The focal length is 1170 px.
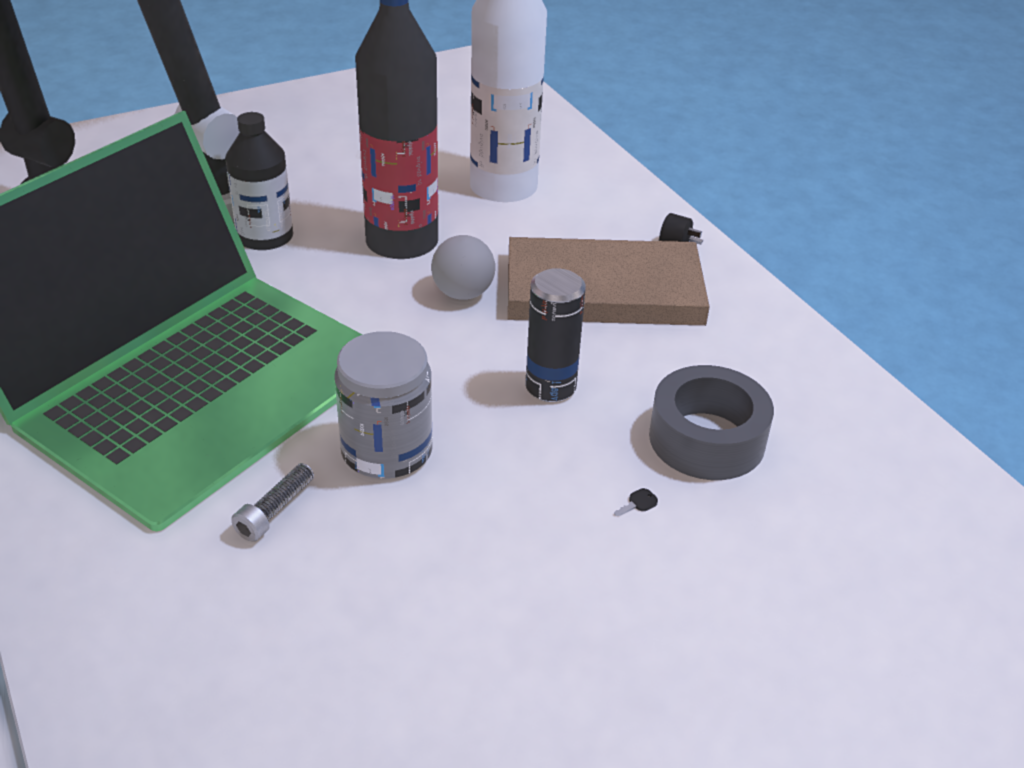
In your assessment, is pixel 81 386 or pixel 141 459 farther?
pixel 81 386

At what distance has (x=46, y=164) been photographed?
1362mm

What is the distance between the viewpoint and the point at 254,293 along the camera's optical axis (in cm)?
129.4

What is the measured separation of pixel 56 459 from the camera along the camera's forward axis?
109.3 centimetres

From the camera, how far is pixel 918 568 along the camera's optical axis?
1.035 m

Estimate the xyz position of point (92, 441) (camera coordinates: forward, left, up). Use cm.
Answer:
(110.5, 39.7, -5.4)

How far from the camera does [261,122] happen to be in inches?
51.22

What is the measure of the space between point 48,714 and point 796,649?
595 millimetres

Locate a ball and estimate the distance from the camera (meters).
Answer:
[463, 267], 1.268 meters

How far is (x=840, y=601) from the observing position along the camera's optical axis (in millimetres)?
1004

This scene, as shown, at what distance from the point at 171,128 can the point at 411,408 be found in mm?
436

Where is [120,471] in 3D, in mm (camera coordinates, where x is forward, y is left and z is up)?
(1078, 361, -81)

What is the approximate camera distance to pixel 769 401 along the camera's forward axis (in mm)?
1128

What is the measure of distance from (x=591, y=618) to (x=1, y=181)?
38.60 inches

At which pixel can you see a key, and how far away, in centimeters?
(639, 502), 108.1 centimeters

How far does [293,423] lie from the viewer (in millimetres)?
1135

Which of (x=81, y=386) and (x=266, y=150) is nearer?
(x=81, y=386)

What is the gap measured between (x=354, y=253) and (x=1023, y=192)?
7.175 feet

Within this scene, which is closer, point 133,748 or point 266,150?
point 133,748
